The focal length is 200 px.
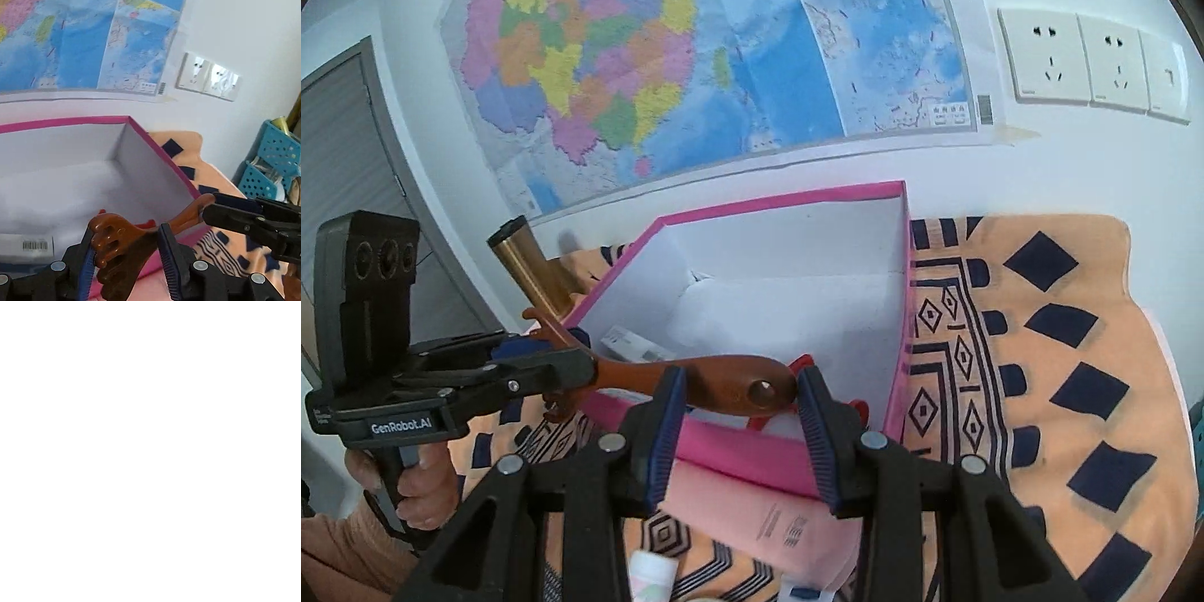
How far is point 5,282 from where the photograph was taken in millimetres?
48

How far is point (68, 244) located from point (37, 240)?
77mm

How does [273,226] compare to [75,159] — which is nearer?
[273,226]

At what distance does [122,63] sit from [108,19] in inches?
3.47

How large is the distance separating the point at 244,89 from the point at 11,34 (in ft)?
2.015

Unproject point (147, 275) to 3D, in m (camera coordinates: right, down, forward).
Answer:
(0.000, 0.154, 0.209)

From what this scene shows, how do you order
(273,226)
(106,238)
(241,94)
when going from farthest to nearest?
(241,94), (273,226), (106,238)

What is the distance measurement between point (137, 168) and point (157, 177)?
5.3 cm

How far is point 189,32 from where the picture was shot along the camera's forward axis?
1.155 feet

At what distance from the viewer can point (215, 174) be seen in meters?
0.499

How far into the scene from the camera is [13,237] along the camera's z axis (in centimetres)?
15.0

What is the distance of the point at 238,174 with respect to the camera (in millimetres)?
914

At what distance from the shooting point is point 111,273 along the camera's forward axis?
0.095m

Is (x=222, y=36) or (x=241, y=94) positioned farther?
(x=241, y=94)

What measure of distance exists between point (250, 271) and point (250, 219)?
0.707ft

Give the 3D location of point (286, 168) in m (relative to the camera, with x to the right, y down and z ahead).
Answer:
(0.593, 0.053, 0.701)

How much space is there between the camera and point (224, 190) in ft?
1.464

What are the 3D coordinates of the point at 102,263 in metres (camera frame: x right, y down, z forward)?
(-0.024, 0.059, 0.089)

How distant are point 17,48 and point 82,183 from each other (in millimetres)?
251

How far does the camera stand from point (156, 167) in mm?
304

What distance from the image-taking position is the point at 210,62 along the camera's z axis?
1.389 feet

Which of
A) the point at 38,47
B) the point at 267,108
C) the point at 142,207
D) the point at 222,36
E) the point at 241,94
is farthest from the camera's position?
the point at 267,108
